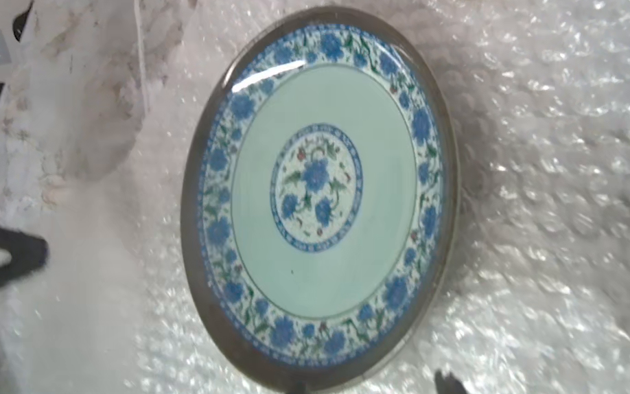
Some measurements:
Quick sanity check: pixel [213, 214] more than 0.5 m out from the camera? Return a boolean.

false

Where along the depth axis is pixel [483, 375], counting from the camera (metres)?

0.162

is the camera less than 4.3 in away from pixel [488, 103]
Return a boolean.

false

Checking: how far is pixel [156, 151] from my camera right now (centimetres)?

30.8

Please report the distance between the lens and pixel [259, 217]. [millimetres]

237

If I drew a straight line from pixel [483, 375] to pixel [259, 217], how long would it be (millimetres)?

124

